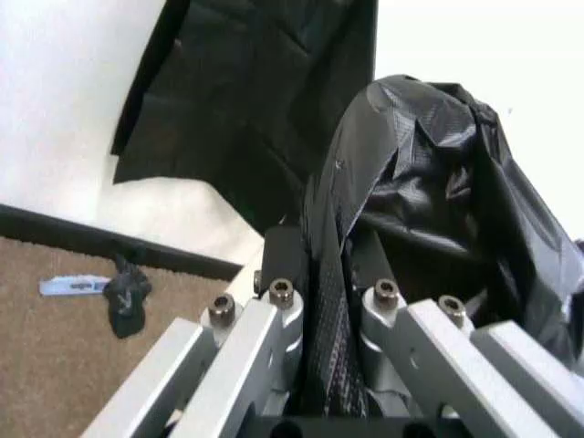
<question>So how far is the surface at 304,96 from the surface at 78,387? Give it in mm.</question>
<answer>419mm</answer>
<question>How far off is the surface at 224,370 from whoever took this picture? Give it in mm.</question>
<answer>65mm</answer>
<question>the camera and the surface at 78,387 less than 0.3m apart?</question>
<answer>no</answer>
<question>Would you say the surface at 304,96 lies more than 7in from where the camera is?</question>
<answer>yes</answer>
